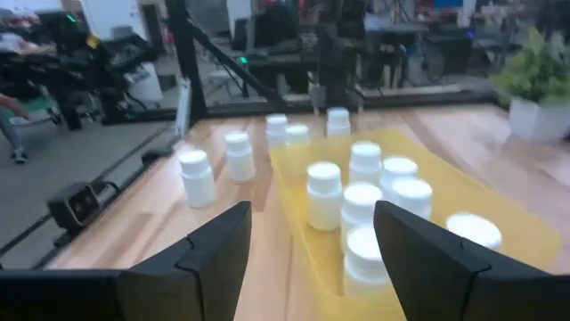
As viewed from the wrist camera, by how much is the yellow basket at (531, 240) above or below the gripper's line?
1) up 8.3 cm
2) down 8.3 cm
2) down 8.3 cm
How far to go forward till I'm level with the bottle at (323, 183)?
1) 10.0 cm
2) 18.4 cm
2) 18.4 cm
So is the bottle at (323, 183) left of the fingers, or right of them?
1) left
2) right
2) right
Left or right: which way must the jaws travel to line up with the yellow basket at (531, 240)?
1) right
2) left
1) right
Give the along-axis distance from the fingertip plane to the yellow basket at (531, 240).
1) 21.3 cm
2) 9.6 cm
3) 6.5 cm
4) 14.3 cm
2) 9.6 cm
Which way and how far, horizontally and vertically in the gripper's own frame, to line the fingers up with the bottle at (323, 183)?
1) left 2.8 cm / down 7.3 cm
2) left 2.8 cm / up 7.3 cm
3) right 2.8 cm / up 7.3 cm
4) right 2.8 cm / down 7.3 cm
4) right 2.8 cm / down 7.3 cm
